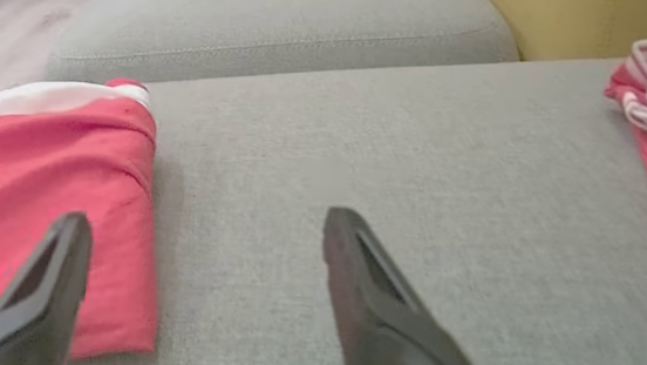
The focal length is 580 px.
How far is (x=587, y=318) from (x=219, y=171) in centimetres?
17.7

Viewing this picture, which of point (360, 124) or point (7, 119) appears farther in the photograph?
point (360, 124)

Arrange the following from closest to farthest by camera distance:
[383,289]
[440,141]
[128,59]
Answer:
1. [383,289]
2. [440,141]
3. [128,59]

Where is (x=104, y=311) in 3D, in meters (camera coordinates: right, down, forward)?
(-0.078, 0.047, 0.197)

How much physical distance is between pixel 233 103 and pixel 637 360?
10.57 inches

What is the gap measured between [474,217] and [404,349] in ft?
0.685

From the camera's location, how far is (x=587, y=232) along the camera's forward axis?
0.908 ft

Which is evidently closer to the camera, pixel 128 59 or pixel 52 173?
pixel 52 173

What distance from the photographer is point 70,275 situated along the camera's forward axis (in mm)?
83

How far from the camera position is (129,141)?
257mm

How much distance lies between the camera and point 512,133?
35.4 centimetres

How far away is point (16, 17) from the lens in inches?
80.55

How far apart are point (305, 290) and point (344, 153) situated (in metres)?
0.111

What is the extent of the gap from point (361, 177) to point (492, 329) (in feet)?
0.348

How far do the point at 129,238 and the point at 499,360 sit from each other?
142 millimetres

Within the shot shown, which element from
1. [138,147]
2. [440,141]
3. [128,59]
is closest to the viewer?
[138,147]

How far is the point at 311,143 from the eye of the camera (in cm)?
33.7

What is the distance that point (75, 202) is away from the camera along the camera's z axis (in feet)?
0.740

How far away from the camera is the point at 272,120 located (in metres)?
0.367

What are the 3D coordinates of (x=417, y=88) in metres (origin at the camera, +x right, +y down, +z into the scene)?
(0.062, -0.064, 0.417)

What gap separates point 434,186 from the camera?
30.2cm

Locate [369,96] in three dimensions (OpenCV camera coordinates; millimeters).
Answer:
(30, -58, 407)

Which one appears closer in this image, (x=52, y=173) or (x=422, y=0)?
(x=52, y=173)
